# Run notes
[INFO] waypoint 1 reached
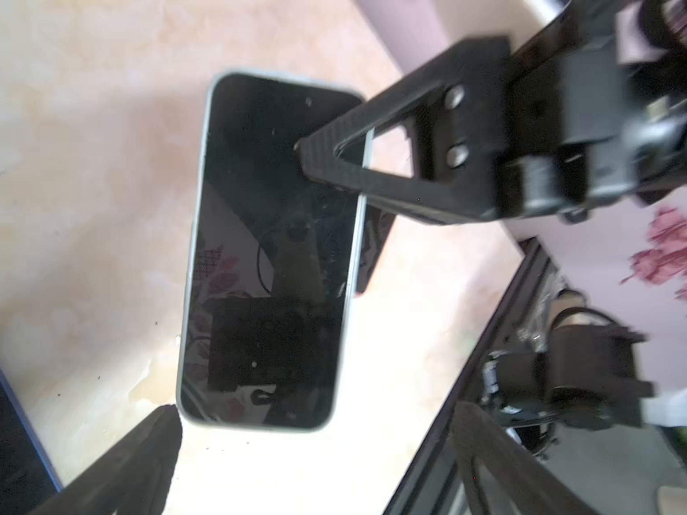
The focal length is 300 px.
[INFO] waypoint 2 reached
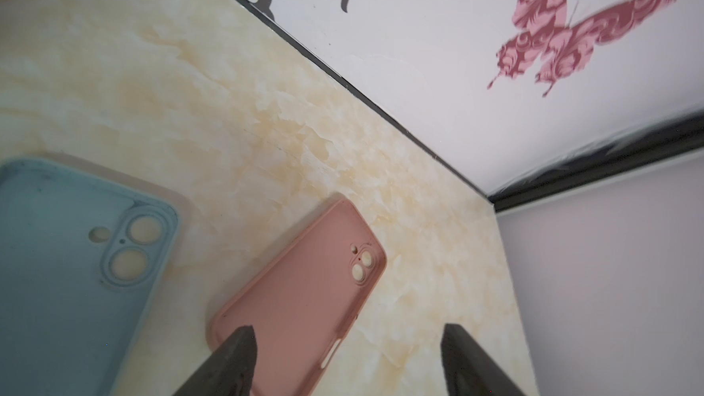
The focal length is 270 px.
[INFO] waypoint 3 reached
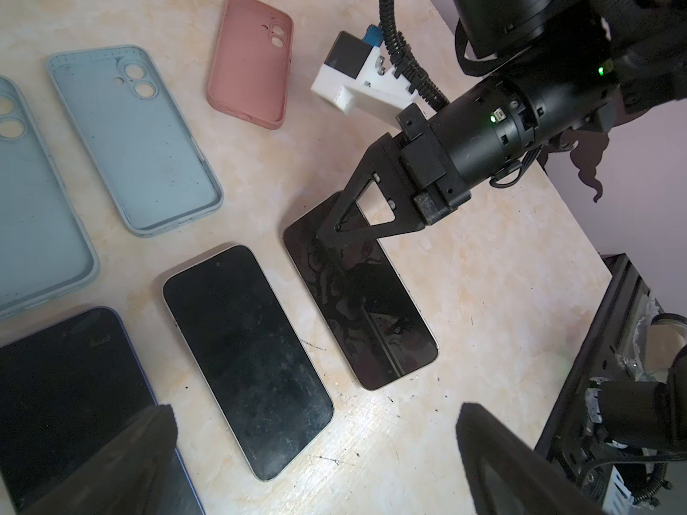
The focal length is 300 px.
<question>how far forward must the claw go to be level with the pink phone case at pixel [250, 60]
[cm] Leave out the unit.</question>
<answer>30.2</answer>
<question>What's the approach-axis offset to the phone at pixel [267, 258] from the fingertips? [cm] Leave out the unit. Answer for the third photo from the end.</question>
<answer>5.6</answer>
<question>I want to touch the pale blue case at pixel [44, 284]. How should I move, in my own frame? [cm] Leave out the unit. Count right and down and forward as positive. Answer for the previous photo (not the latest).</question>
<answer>-13.1, -0.1, +2.7</answer>
